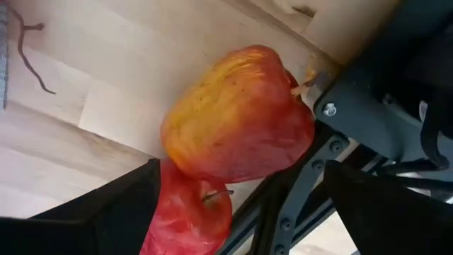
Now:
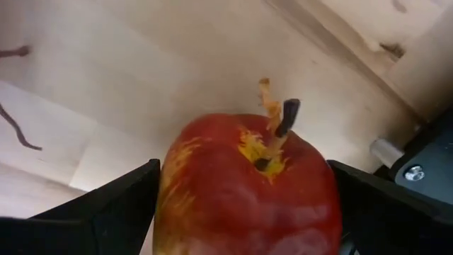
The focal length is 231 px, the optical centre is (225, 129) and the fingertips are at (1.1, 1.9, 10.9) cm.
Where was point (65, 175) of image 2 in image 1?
[74, 118]
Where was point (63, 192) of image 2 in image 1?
[75, 132]
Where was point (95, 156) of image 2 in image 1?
[94, 103]
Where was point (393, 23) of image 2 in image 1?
out of view
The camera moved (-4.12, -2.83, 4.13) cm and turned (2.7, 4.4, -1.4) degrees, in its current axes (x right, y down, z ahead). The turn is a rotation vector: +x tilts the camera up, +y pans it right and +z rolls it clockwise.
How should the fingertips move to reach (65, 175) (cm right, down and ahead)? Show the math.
Match in image 1: (74, 118)
Lens distortion: small
Without the rotation = (74, 118) rotated by (-2.7, -4.4, 1.4) degrees = (48, 124)
Parallax in y = 124 - 175 = -51 px
Pixels from centre = 124 - 129 = -5 px
Depth = (focal length × move down - pixels from centre × move ahead) / parallax = (231 × (-2.83) - (-5) × 4.13) / (-51) = (-653.73 - (-20.65)) / (-51) = -633.08 / (-51) = 12.4 cm
Right of the camera = (x - centre x) × depth / focal length = (65 - 225) × 12.4 / 231 = -8.6 cm
Down from the camera = (y - centre y) × depth / focal length = (175 - 129) × 12.4 / 231 = 2.5 cm
From the fingertips = (right, down, depth) - fingertips = (-8.6, 2.5, 12.4) - (1.1, 1.9, 10.9) = (-9.7, 0.6, 1.5) cm
Between the fingers? no
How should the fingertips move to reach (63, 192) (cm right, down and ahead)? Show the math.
Match in image 1: (75, 132)
Lens distortion: small
Without the rotation = (75, 132) rotated by (-2.7, -4.4, 1.4) degrees = (48, 139)
Parallax in y = 139 - 192 = -53 px
Pixels from centre = 139 - 129 = 10 px
Depth = (focal length × move down - pixels from centre × move ahead) / parallax = (231 × (-2.83) - 10 × 4.13) / (-53) = (-653.73 - 41.3) / (-53) = -695.03 / (-53) = 13.1 cm
Right of the camera = (x - centre x) × depth / focal length = (63 - 225) × 13.1 / 231 = -9.2 cm
Down from the camera = (y - centre y) × depth / focal length = (192 - 129) × 13.1 / 231 = 3.6 cm
From the fingertips = (right, down, depth) - fingertips = (-9.2, 3.6, 13.1) - (1.1, 1.9, 10.9) = (-10.3, 1.7, 2.2) cm
Between the fingers? no
